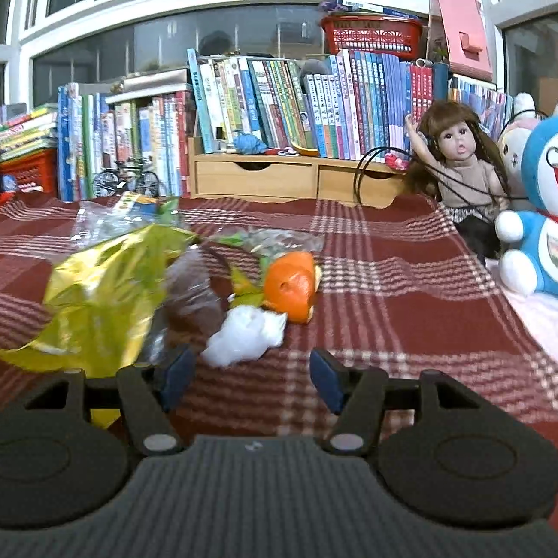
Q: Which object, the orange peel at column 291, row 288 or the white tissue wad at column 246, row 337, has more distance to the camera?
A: The orange peel
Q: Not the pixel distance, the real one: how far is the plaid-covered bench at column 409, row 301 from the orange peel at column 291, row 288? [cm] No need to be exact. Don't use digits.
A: Twelve centimetres
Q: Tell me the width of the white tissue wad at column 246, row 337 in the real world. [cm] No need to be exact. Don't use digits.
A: Four centimetres
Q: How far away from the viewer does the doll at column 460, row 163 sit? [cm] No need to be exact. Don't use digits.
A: Forty-two centimetres
